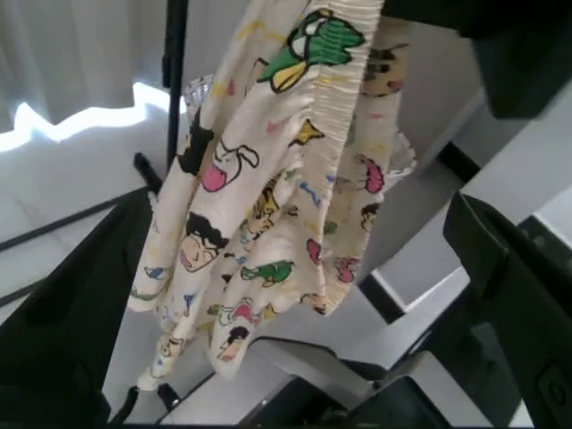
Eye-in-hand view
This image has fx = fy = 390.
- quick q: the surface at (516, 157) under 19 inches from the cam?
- no
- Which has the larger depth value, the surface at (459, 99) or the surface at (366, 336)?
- the surface at (459, 99)
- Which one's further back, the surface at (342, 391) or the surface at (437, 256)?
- the surface at (437, 256)
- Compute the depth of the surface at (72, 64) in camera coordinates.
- 43.7 inches
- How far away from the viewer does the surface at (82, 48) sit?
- 42.9 inches
